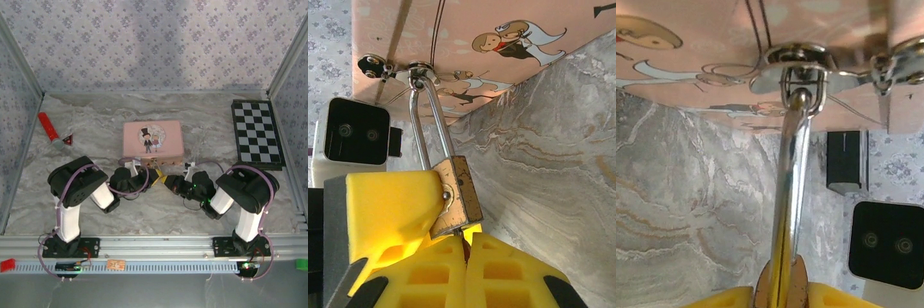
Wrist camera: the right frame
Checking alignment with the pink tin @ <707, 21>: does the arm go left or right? Left.
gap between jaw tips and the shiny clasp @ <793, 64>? 2.5 inches.
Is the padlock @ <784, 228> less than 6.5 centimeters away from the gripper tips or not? Yes.
